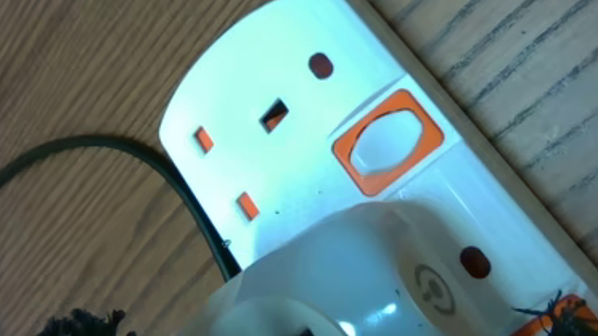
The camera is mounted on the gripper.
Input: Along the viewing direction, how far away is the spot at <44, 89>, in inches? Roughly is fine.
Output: About 9 in.
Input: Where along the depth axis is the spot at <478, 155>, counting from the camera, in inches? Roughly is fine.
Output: About 4 in.
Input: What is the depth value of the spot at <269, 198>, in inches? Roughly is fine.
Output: About 5 in.
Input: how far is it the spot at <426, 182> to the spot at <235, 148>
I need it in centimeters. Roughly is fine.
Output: About 5 cm.
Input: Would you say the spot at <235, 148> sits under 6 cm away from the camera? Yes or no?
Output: No.
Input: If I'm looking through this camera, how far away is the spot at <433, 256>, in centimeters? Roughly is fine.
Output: About 9 cm.
